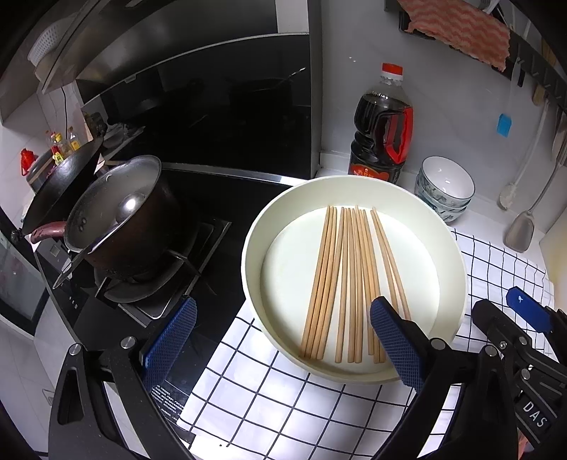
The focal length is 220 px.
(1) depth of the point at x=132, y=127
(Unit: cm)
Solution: around 48.5 centimeters
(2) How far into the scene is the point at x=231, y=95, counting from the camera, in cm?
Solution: around 33.2 centimeters
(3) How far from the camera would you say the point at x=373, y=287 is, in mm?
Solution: around 264 millimeters
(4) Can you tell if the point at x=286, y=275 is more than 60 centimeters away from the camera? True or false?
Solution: false
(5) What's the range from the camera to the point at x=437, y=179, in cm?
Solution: around 31.9 centimeters
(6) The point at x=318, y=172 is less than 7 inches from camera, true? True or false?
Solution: false
